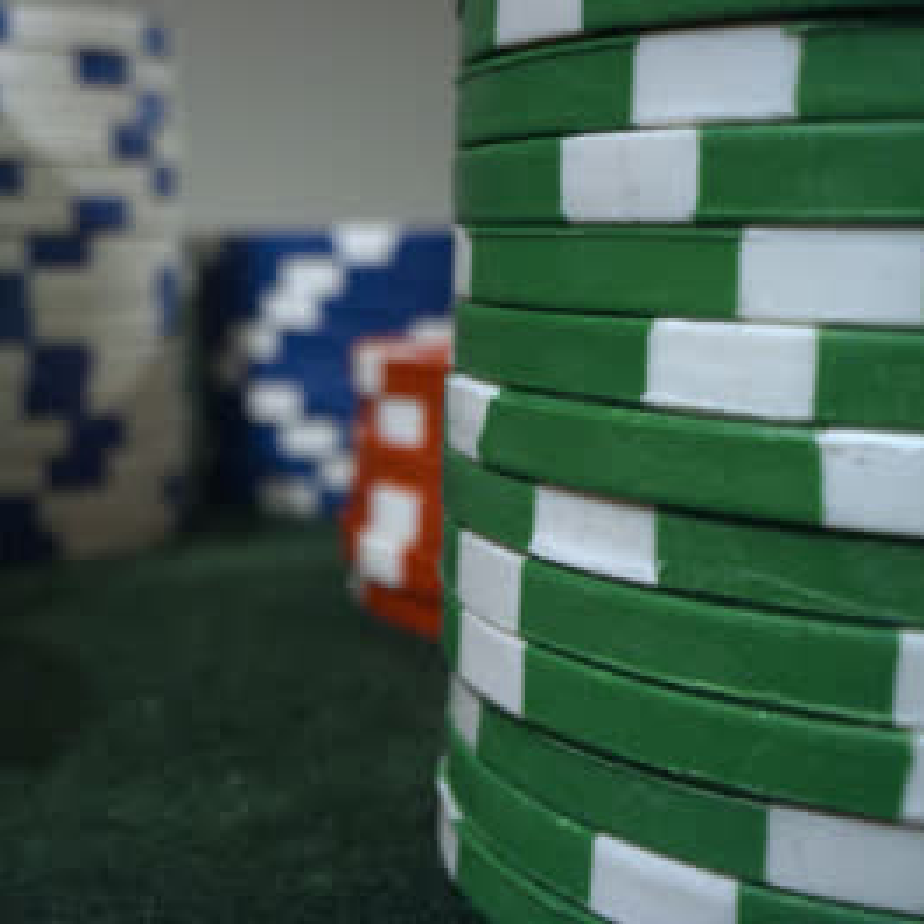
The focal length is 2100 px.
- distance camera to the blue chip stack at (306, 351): 30.7 centimeters.
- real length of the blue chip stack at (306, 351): 4.5 centimeters.
